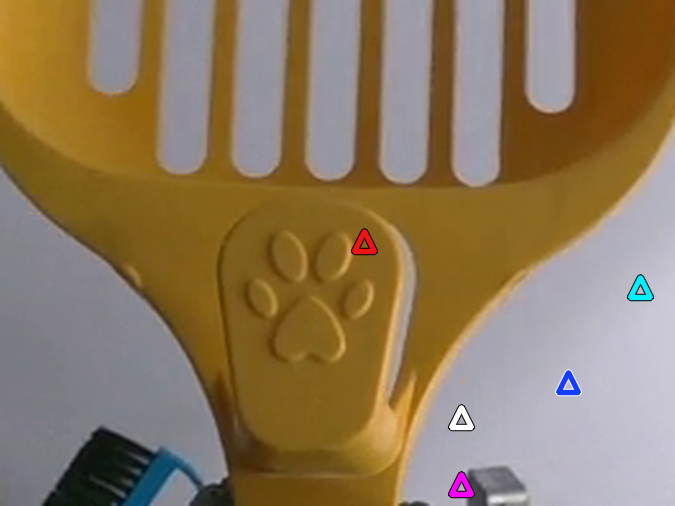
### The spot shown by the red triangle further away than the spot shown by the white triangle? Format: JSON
{"answer": false}

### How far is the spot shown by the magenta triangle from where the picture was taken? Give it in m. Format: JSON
{"answer_m": 0.939}

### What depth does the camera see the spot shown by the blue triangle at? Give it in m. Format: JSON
{"answer_m": 0.932}

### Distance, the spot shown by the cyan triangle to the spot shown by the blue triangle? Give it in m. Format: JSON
{"answer_m": 0.100}

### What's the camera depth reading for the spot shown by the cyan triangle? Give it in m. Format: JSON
{"answer_m": 0.925}

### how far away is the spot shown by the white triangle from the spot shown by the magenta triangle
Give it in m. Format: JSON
{"answer_m": 0.059}

